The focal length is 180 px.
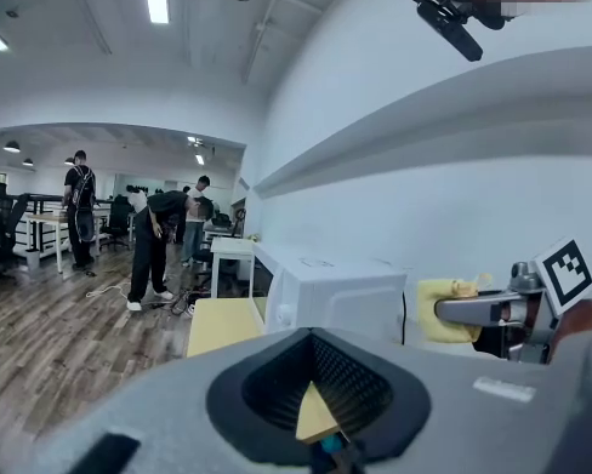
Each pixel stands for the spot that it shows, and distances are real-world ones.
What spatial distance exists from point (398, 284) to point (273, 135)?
1.947 m

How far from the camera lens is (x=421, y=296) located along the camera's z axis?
0.210 metres

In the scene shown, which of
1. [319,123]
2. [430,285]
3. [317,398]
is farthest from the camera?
[319,123]

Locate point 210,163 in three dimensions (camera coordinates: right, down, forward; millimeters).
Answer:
(-2409, -2078, 4734)

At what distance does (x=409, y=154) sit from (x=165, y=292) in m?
2.561

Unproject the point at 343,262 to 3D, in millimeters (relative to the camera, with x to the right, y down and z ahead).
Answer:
(129, 69, 478)

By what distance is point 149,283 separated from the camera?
6.884 ft

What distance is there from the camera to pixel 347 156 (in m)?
0.893

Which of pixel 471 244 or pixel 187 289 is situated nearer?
pixel 471 244

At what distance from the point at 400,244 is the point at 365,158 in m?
0.440

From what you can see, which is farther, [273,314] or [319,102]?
[319,102]

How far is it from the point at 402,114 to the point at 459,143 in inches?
8.13

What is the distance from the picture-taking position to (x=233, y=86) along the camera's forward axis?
2.322 m

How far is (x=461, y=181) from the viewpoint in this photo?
1.297 ft

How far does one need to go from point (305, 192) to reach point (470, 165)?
1.043 metres

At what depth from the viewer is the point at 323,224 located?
105.4cm

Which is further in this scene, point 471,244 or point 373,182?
point 373,182

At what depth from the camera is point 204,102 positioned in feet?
7.263

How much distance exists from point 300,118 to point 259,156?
139.9cm

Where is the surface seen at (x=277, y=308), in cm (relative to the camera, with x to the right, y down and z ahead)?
(-3.9, 14.4, 35.3)

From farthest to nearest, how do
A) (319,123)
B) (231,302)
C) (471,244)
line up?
(319,123), (231,302), (471,244)

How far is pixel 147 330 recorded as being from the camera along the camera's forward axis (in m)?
1.270

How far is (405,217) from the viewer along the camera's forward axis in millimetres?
567
